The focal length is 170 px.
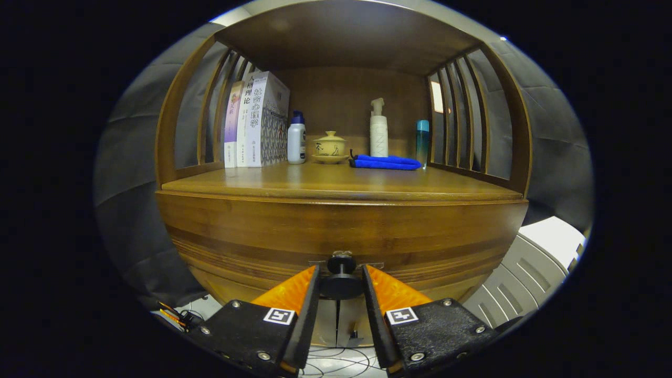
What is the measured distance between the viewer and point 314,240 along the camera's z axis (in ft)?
0.500

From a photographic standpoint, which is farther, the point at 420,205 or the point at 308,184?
the point at 308,184

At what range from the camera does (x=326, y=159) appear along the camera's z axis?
36.7cm

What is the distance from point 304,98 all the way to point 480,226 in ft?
1.752

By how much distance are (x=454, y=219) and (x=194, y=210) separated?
11.46 inches

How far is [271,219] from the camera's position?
14.7 cm

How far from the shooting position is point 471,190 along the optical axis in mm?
164

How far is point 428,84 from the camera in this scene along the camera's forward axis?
372 mm

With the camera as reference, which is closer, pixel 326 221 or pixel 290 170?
pixel 326 221

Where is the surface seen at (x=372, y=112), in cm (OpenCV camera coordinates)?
(8.2, -24.6, 38.7)

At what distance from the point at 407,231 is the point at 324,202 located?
83 millimetres

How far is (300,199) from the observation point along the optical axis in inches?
5.68

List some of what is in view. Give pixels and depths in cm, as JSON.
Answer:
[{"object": "tall white pump bottle", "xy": [378, 129], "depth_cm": 37.5}, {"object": "saucer", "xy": [331, 160], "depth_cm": 36.9}, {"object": "folded blue cloth", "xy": [386, 162], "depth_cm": 31.7}, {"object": "slim teal bottle", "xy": [422, 138], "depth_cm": 37.3}, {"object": "blue cap", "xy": [298, 118], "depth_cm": 33.8}, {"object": "round black knob", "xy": [341, 283], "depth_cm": 12.0}]

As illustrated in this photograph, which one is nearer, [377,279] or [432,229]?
[377,279]

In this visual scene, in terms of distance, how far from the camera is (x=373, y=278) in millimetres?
118

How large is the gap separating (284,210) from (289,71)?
0.540 metres

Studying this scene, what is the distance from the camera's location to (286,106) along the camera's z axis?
401mm

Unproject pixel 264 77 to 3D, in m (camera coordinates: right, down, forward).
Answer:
(-0.161, -0.285, 0.250)
